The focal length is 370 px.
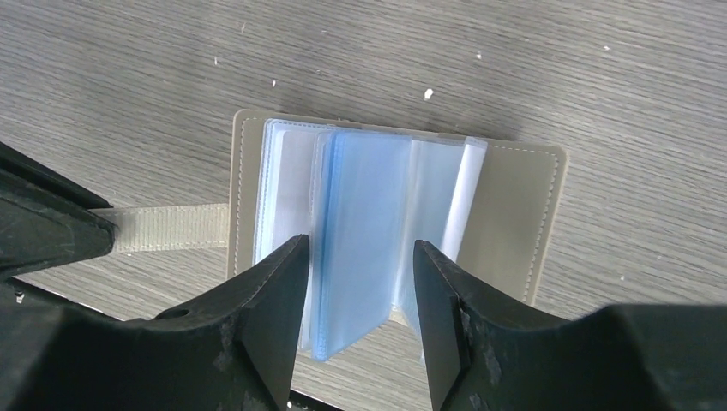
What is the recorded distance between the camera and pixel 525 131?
180mm

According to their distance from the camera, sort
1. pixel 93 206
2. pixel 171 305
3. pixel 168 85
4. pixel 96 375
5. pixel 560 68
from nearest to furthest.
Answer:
pixel 96 375, pixel 93 206, pixel 560 68, pixel 168 85, pixel 171 305

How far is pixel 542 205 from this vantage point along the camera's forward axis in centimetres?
16.8

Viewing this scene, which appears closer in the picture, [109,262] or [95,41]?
[95,41]

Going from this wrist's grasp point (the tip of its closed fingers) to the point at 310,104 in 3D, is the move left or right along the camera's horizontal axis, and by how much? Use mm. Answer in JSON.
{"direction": "left", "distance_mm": 26}

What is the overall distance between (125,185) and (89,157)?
2.8 centimetres

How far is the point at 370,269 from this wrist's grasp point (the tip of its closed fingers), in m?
0.014

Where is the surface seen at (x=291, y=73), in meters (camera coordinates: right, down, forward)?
(-0.039, -0.070, 0.192)

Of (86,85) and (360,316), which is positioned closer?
(360,316)

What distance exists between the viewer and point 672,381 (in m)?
0.030

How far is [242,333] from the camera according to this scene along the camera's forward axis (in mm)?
71

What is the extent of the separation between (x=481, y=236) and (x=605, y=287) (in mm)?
76

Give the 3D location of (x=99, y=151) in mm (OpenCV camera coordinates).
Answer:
(-158, -33, 218)

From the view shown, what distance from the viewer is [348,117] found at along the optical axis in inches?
7.55

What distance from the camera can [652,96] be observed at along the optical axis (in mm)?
168

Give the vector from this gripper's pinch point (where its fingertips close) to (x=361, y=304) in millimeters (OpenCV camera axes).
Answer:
(1, 25, 8)

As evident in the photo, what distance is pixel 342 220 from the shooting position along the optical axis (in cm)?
14.2

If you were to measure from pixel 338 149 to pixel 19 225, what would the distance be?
10.3 centimetres

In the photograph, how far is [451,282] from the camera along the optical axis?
97 millimetres

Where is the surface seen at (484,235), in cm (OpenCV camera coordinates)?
(5.4, 1.3, 16.9)

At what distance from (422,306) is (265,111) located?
0.127m

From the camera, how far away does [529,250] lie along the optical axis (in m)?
0.169

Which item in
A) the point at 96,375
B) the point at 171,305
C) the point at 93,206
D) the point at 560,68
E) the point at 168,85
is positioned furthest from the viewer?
the point at 171,305

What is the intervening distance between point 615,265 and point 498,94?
104 mm

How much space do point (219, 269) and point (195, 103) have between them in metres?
0.096

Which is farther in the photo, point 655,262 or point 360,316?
point 655,262

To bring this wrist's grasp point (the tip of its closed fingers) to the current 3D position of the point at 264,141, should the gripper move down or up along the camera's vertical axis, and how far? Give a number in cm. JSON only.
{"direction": "up", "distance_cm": 4.5}
